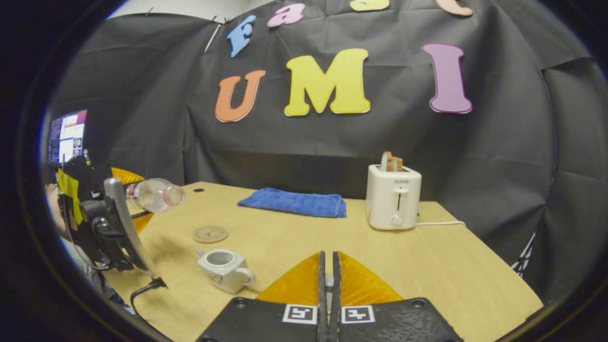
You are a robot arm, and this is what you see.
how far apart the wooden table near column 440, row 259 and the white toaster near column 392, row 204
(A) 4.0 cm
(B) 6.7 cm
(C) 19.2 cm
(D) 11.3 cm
C

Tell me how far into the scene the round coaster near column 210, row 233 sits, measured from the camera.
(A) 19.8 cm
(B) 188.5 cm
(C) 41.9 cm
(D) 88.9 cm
C

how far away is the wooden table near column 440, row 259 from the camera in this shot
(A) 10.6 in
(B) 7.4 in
A

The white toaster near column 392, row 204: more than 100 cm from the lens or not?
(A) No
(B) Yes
A

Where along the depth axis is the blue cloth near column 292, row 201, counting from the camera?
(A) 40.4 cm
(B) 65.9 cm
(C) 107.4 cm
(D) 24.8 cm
B

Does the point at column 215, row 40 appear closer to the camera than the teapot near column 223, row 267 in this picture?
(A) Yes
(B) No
B

